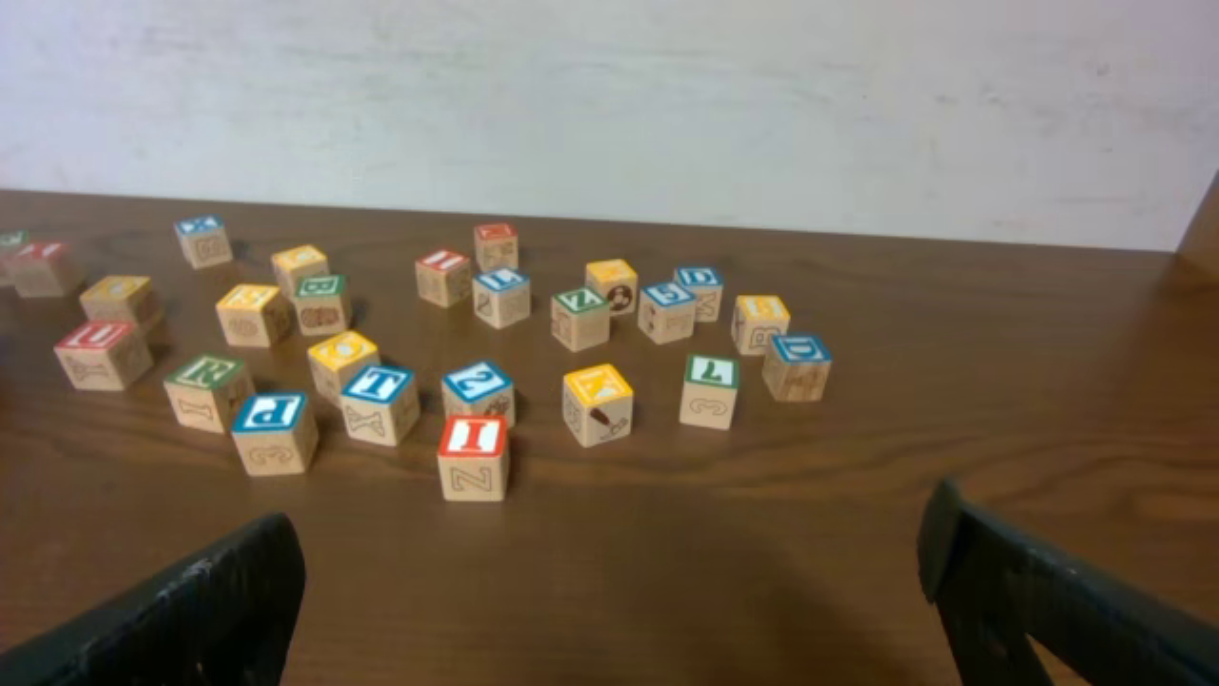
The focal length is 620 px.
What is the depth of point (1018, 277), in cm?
53.9
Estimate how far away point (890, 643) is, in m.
0.25
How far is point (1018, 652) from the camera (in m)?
0.08
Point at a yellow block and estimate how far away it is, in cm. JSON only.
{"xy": [599, 383], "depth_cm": 33.8}
